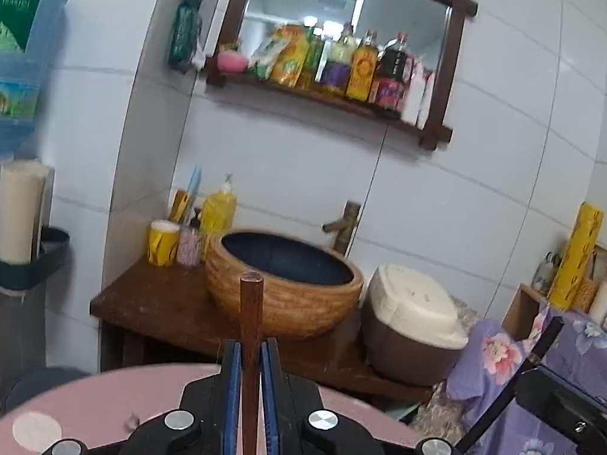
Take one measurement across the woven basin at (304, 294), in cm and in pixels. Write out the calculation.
Actual size: about 33.7 cm
Edges: (206, 267), (355, 305)
Size in the image = sqrt((355 - 206)^2 + (305 - 267)^2) = 154 px
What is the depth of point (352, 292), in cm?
76.4
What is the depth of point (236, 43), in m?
0.95
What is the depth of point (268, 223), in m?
1.11
